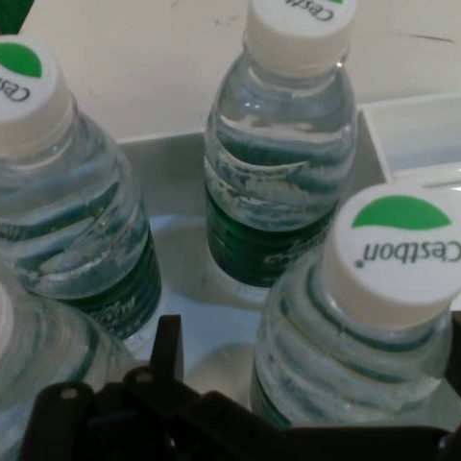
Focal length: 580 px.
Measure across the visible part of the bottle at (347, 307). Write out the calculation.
Physical size ≈ 5.4 cm
Opposite edges: (273, 287), (451, 336)
Size in the image = sqrt((451 - 273)^2 + (336 - 287)^2) = 185 px
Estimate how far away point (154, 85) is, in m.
0.41
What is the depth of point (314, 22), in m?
0.17
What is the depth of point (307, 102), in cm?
18.9
